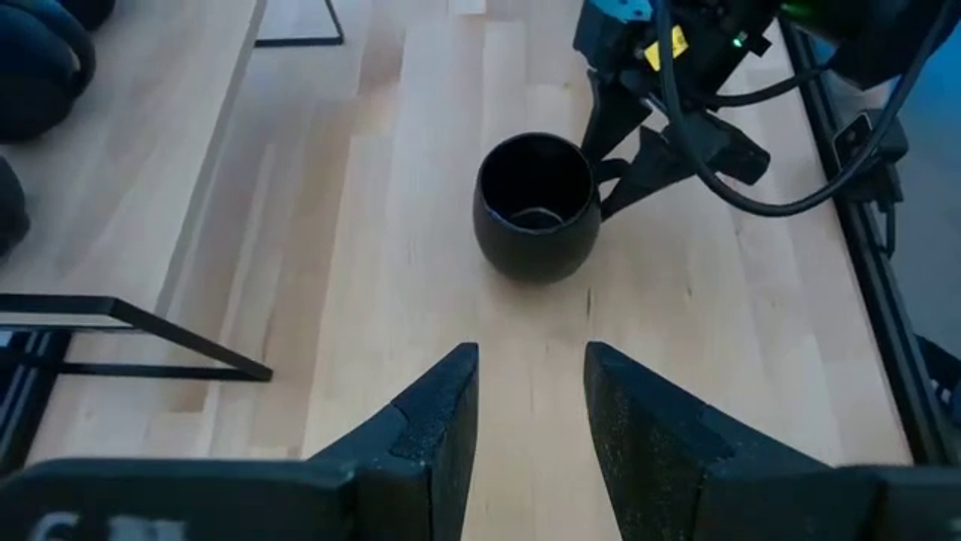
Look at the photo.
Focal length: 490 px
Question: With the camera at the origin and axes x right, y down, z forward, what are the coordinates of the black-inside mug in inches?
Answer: (1.6, -2.8, 16.5)

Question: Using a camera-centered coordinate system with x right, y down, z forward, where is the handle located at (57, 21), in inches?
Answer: (-10.8, -6.4, 12.2)

